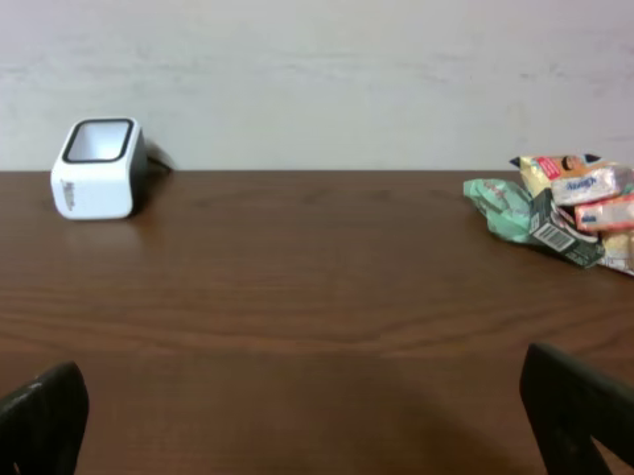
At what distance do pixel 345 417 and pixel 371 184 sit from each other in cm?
36.5

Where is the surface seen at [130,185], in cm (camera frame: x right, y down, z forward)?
(-21.5, -6.0, 47.9)

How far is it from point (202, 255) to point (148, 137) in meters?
0.255

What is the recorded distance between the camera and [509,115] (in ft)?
1.963

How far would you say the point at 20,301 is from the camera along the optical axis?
36.6 centimetres

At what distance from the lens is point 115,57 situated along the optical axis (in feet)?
1.759

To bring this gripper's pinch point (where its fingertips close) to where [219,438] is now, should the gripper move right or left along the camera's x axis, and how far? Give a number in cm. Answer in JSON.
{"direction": "left", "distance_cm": 5.5}

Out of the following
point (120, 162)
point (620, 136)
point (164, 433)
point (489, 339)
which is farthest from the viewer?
point (620, 136)

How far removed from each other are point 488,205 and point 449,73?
0.193 m

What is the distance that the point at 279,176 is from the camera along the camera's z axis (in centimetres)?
60.5

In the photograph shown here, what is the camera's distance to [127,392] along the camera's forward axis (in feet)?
0.949

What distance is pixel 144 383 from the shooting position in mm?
297

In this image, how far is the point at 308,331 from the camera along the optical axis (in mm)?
345

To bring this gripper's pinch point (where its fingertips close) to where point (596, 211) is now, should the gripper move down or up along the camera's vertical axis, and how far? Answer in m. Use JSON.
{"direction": "up", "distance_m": 0.058}

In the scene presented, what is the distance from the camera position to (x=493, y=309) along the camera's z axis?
0.372 metres

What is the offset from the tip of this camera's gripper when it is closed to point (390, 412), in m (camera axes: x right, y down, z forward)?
(0.053, 0.080, 0.189)

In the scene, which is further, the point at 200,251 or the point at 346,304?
the point at 200,251

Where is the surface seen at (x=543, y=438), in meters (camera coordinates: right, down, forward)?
(0.045, 0.041, 0.088)

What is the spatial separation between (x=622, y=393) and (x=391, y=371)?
25.2cm

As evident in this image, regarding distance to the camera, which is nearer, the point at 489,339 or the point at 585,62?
the point at 489,339

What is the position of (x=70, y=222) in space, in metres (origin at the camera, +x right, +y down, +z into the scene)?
(-0.290, -0.018, 0.486)

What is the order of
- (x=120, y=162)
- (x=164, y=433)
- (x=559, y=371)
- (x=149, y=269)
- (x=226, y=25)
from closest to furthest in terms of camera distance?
(x=559, y=371)
(x=164, y=433)
(x=149, y=269)
(x=120, y=162)
(x=226, y=25)

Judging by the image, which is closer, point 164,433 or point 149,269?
point 164,433

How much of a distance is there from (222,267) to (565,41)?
20.13 inches

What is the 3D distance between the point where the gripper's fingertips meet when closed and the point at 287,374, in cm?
22.3

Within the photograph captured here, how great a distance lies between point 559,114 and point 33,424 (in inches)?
26.87

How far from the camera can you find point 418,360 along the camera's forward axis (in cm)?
32.1
